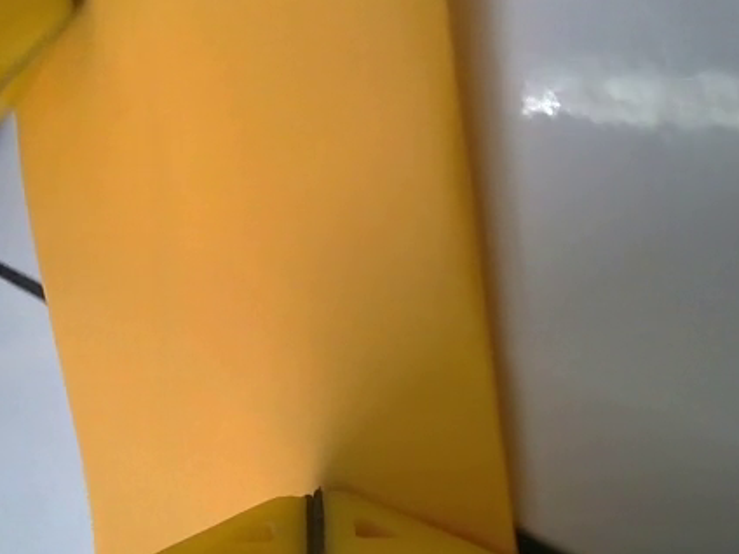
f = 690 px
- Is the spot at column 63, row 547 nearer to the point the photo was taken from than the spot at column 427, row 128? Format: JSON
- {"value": false}
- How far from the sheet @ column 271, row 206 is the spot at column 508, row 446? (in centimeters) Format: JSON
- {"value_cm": 4.0}
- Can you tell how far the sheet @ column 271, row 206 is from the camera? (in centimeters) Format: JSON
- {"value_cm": 8.6}
